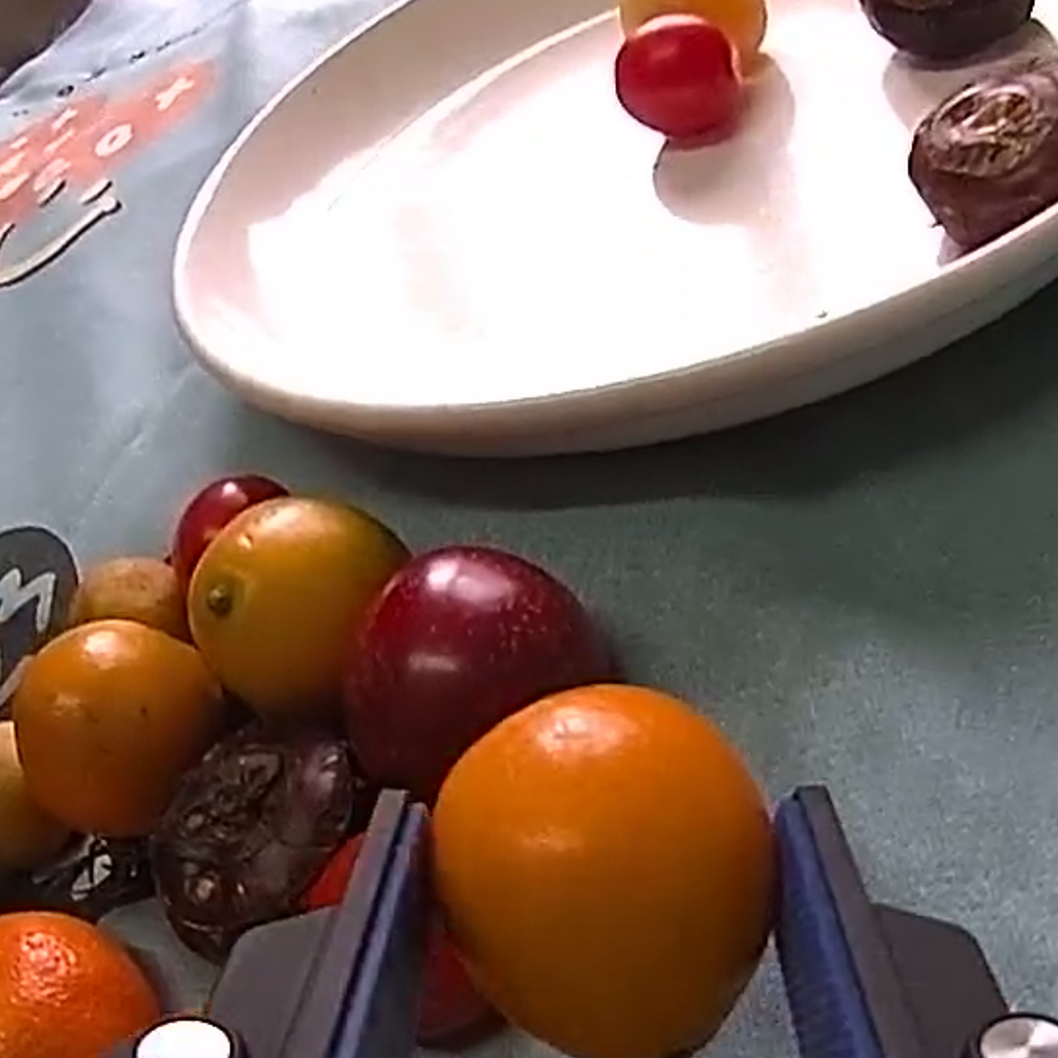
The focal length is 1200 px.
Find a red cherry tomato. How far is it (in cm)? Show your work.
Pixel: (677, 73)
Edges: (617, 86), (737, 71)
Apparent size = √((737 − 617)² + (86 − 71)²) = 121 px
Real size ≈ 2.9 cm
Distance from the camera = focal length × real size ÷ apparent size = 1200 × 2.9 ÷ 121 = 28.8 cm
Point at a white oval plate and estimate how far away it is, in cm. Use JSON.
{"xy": [437, 248], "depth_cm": 28.9}
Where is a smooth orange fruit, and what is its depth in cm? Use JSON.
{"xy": [113, 706], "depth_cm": 18.3}
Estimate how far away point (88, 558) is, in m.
0.27
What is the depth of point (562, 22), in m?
0.35
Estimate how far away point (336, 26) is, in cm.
43.3
